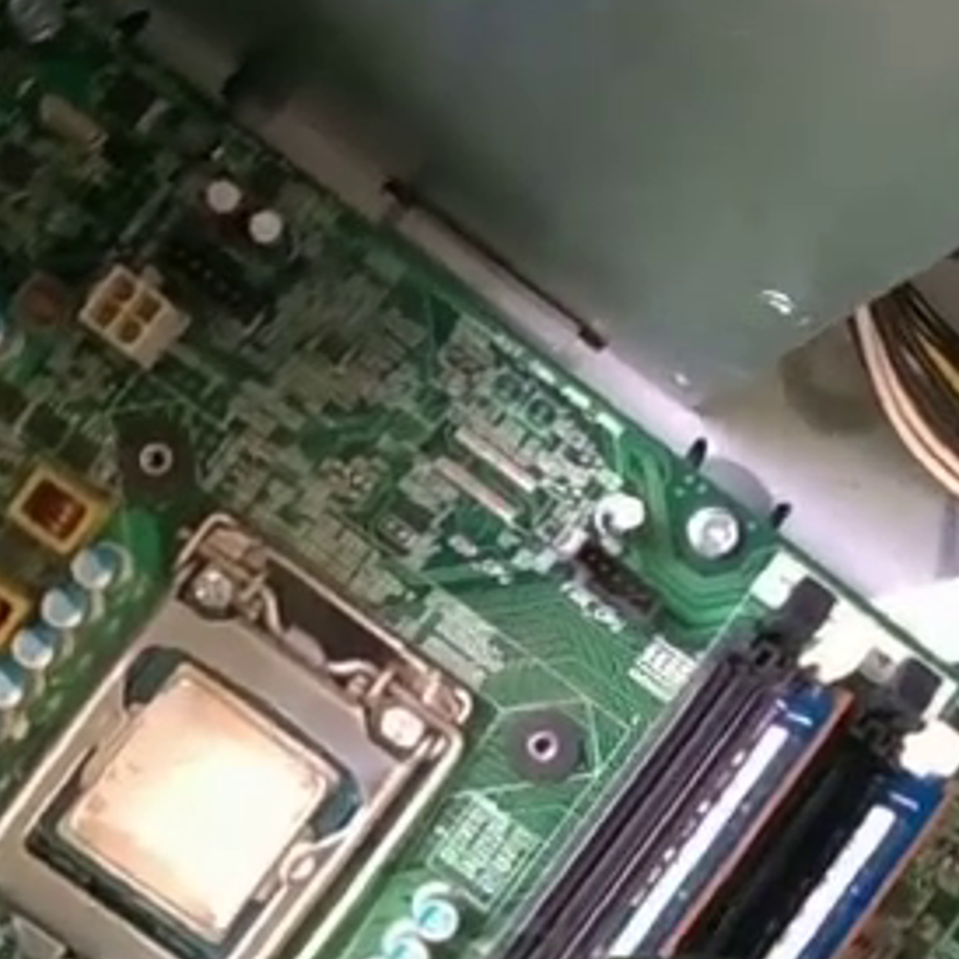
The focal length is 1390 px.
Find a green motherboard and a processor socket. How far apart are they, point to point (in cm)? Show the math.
Green motherboard: pixel (29, 376), depth ≈ 21.3 cm
Processor socket: pixel (260, 747), depth ≈ 21.2 cm
Gap across the image ≈ 6.7 cm
Depth gap = 21.3 - 21.2 = 0.1 cm
Distance = √(gap across the image² + depth gap²) = √(6.7² + 0.1²) = 6.7 cm
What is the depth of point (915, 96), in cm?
9.9
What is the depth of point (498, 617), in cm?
22.0
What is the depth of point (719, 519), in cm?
22.1
